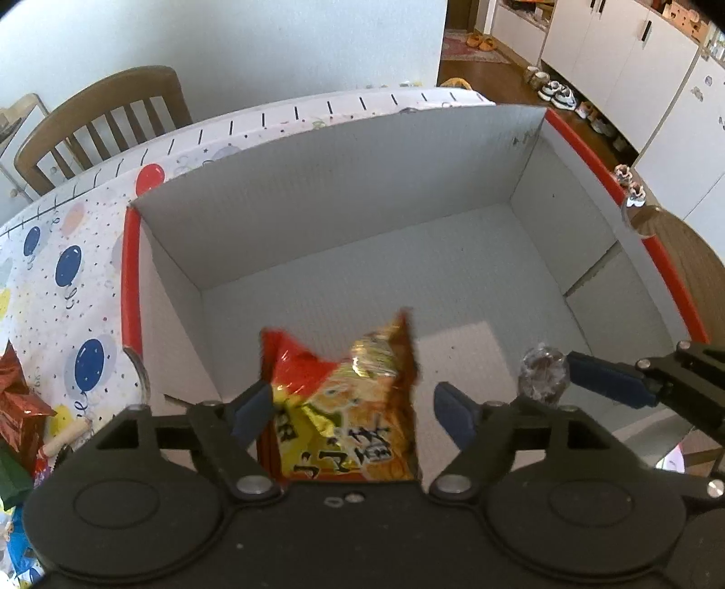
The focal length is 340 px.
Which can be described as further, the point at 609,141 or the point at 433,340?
the point at 609,141

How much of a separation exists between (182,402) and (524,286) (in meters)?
0.236

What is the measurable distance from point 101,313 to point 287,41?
0.888m

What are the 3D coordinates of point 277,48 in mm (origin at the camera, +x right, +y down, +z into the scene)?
(-223, -729, 719)

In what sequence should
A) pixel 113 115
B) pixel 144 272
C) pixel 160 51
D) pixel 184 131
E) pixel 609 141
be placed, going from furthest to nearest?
pixel 609 141
pixel 160 51
pixel 113 115
pixel 184 131
pixel 144 272

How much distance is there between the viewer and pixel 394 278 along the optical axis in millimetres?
234

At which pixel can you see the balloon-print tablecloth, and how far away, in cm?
[68, 272], 24.8 cm

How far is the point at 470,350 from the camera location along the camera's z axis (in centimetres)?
21.3

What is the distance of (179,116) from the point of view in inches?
19.43

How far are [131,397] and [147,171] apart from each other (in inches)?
9.40

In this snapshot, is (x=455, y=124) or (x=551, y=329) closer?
(x=455, y=124)

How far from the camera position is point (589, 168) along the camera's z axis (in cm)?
15.8

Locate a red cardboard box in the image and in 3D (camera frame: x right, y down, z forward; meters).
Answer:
(340, 190), at (-0.010, -0.072, 0.197)

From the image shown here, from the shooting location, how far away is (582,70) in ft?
4.036

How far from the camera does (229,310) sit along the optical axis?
0.227m

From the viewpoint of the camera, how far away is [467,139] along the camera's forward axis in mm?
188

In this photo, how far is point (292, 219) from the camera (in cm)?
20.3

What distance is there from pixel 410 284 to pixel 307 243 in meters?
0.076

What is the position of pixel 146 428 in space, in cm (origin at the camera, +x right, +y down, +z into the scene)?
(-5.7, 3.2, 7.5)

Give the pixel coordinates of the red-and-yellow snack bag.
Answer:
(335, 431)
